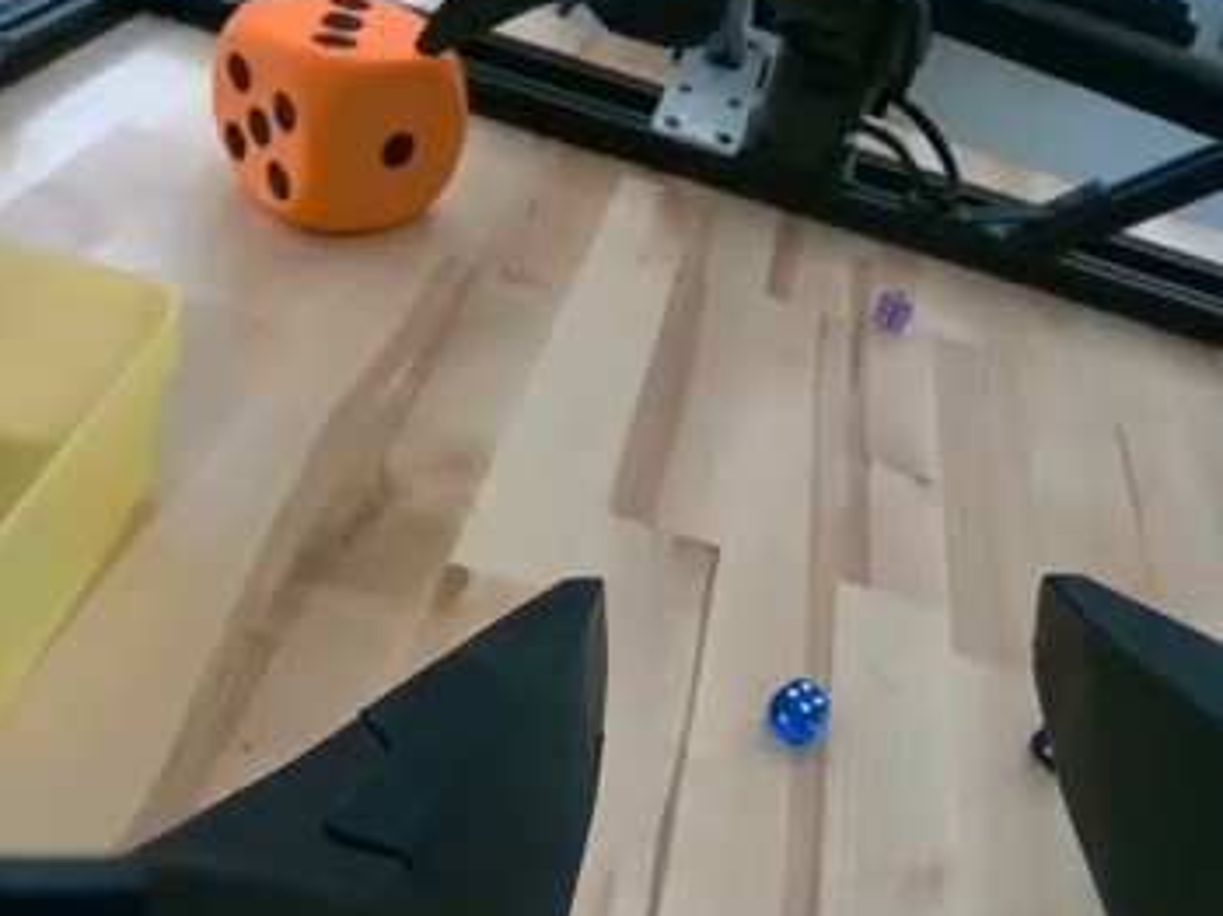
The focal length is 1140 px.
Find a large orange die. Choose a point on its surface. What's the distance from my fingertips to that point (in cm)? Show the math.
Where the fingertips would meet: pixel (835, 617), depth ~ 11.0 cm
Large orange die: pixel (344, 110), depth ~ 45.4 cm
Forward = object depth - fingertip depth = 45.4 - 11.0 = 34.4 cm
Right of the fingertips ~ -16.5 cm
Down from the fingertips ~ -14.3 cm
Straight-line distance = sqrt(forward**2 + right**2 + down**2) = sqrt(34.4**2 + (-16.5)**2 + (-14.3)**2) = 40.7 cm
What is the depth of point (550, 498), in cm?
40.3
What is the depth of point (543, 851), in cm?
8.1
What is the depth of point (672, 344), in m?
0.500
